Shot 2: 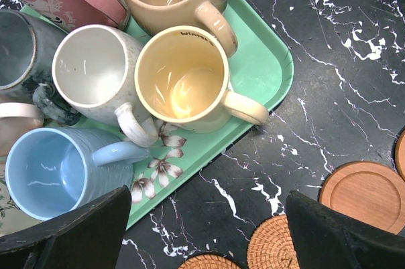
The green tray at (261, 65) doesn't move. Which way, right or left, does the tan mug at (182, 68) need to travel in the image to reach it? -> Right.
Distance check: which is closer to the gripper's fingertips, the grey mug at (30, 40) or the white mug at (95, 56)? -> The white mug.
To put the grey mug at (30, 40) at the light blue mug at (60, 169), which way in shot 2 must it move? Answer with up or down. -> Down.
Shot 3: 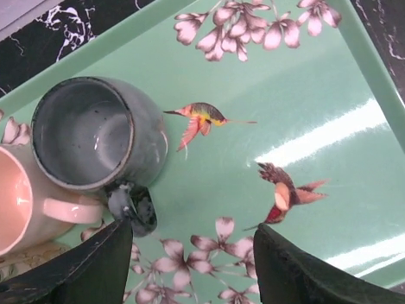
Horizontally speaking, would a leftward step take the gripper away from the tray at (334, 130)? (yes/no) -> Yes.
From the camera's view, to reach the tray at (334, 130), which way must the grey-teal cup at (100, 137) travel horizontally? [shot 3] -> Right.
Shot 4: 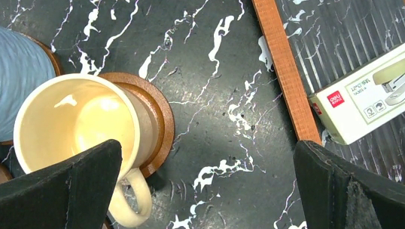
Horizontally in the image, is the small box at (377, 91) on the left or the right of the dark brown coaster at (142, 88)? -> Right.
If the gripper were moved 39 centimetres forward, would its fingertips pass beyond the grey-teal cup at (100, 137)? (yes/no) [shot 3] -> Yes.
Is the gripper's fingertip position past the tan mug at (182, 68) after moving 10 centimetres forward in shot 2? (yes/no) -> No.
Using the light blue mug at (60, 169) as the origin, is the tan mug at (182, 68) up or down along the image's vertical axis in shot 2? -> Up.
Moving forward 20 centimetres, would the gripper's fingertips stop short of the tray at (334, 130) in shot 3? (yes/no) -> No.
